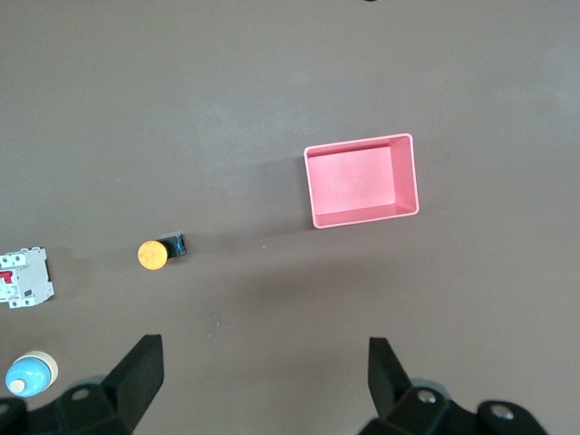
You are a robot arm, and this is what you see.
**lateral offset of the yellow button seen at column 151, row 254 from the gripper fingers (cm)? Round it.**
17 left

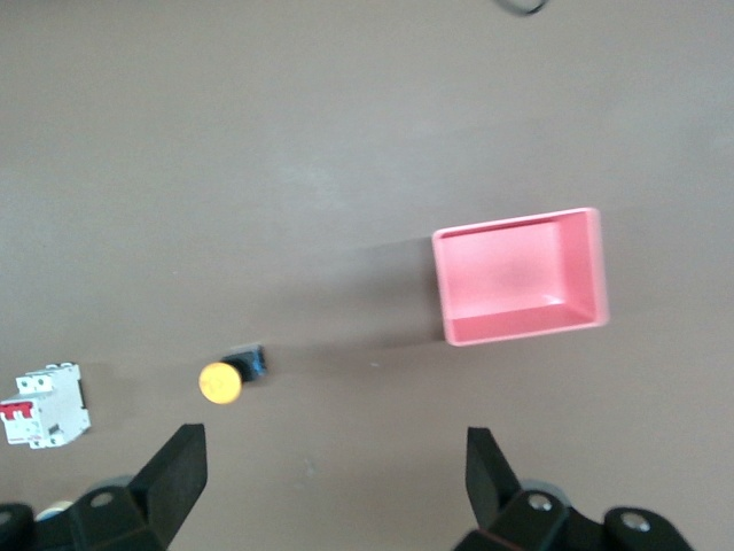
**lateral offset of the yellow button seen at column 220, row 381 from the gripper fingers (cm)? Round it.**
12 left

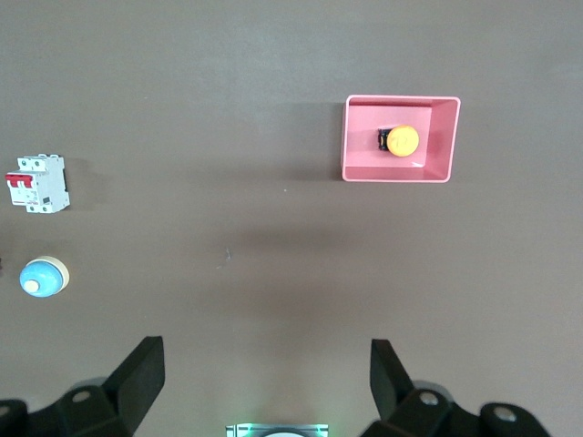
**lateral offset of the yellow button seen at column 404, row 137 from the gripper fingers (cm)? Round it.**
15 right

